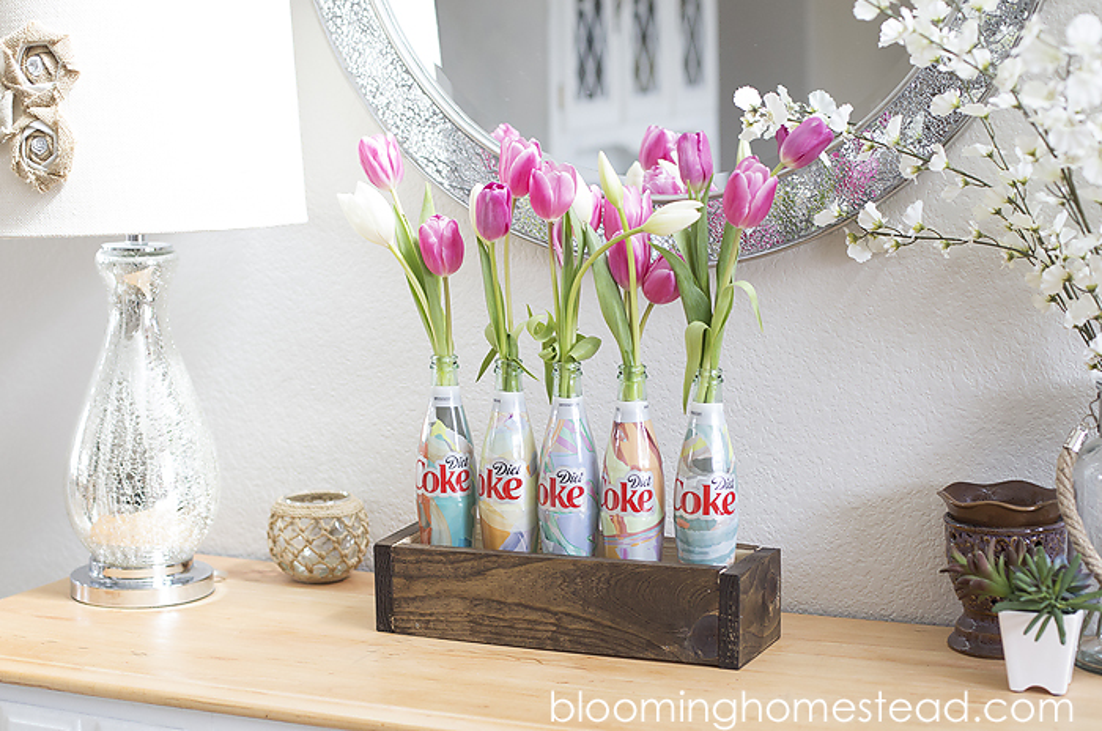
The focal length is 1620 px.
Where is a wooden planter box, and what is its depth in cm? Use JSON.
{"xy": [580, 601], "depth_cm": 146.0}
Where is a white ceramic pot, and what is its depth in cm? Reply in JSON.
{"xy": [1039, 653], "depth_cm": 134.9}
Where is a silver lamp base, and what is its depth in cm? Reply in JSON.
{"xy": [142, 585], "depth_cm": 163.8}
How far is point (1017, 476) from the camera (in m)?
1.531
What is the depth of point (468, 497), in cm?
154.0
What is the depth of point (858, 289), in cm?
156.3
